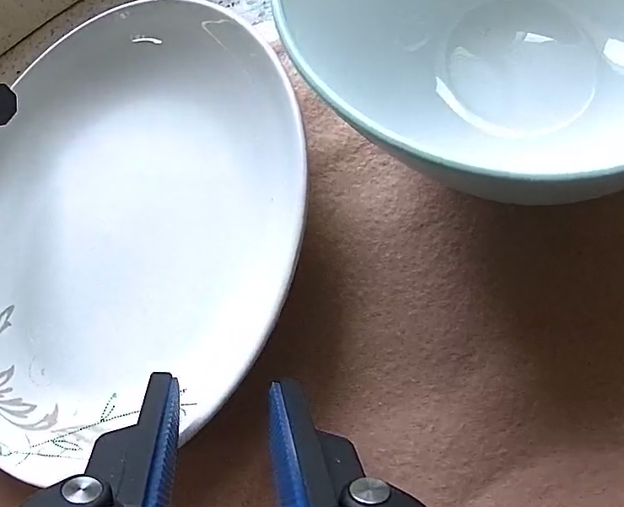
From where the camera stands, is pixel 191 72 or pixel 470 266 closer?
pixel 470 266

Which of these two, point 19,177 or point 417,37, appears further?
point 19,177

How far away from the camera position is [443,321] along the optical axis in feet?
0.442

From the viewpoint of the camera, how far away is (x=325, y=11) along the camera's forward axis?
0.112 meters

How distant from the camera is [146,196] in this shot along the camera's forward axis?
0.592 ft

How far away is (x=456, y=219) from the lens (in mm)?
140

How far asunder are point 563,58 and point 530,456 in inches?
3.97

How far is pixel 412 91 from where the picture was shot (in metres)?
0.123

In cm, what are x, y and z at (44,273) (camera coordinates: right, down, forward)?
(-11.0, 0.8, 19.5)

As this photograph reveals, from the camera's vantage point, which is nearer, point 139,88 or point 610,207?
point 610,207

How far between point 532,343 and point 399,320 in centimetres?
3.7

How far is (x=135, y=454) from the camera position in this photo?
0.281 feet

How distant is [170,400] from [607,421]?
4.22 inches

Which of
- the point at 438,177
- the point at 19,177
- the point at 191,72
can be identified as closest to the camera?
the point at 438,177

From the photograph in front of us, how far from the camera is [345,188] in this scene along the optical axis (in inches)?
6.09

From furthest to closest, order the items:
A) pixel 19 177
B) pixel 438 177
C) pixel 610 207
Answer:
pixel 19 177
pixel 610 207
pixel 438 177

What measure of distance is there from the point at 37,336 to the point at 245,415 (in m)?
0.100

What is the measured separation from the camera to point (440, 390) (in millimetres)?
131

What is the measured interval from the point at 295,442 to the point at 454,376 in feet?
0.181

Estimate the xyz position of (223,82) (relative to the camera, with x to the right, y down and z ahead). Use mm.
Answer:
(-28, -57, 165)

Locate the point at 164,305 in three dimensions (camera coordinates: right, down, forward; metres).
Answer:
(-0.049, 0.017, 0.166)

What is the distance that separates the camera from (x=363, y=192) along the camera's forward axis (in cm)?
15.3

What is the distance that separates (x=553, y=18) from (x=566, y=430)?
104 millimetres
